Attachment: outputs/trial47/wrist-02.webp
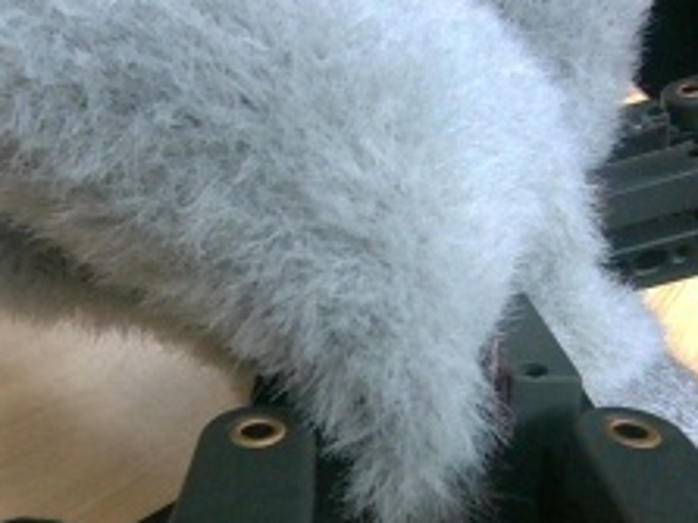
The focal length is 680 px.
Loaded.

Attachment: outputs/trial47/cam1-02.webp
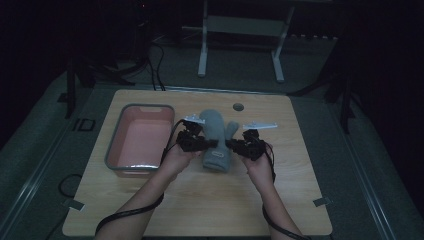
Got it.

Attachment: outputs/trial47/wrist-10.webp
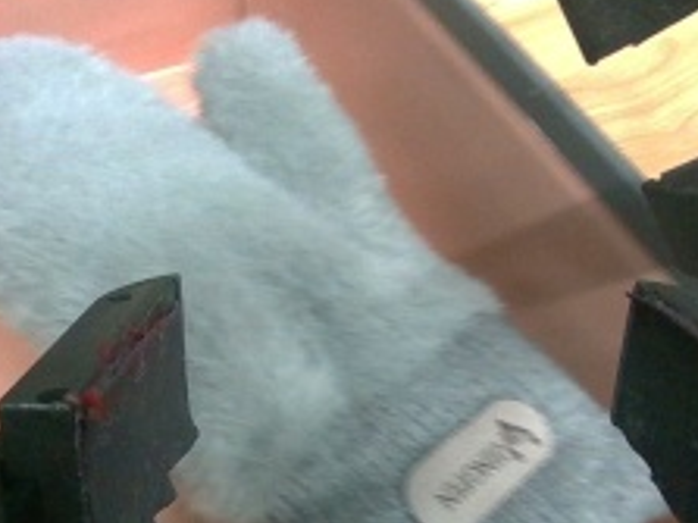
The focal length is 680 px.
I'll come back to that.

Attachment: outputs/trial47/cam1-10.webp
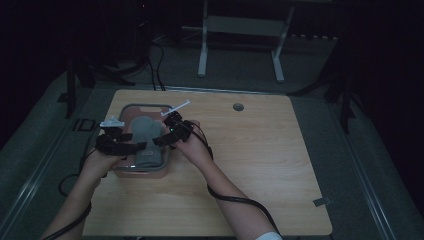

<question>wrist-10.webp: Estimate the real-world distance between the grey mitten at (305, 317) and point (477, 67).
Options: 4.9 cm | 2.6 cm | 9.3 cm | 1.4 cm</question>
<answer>9.3 cm</answer>
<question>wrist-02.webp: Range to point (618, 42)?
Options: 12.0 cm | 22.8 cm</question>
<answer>12.0 cm</answer>
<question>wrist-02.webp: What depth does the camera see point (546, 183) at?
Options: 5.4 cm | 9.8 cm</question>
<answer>9.8 cm</answer>
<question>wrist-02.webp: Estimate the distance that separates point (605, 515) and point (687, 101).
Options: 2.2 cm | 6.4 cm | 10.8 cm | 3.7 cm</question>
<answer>10.8 cm</answer>
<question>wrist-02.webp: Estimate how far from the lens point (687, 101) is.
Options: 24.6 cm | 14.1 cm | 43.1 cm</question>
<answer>14.1 cm</answer>
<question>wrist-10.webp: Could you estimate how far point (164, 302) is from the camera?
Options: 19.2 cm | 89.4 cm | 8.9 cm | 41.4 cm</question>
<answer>8.9 cm</answer>
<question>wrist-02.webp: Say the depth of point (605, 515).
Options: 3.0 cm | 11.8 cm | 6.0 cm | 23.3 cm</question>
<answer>6.0 cm</answer>
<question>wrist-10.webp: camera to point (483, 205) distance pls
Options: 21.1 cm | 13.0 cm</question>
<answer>21.1 cm</answer>
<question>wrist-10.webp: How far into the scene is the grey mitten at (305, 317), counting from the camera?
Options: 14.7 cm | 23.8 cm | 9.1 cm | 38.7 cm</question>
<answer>14.7 cm</answer>
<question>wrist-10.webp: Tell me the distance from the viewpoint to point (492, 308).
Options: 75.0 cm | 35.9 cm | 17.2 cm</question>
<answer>17.2 cm</answer>
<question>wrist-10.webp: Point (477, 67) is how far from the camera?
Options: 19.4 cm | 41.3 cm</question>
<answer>19.4 cm</answer>
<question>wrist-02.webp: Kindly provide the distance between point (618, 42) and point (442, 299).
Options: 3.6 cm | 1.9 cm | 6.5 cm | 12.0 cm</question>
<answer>6.5 cm</answer>
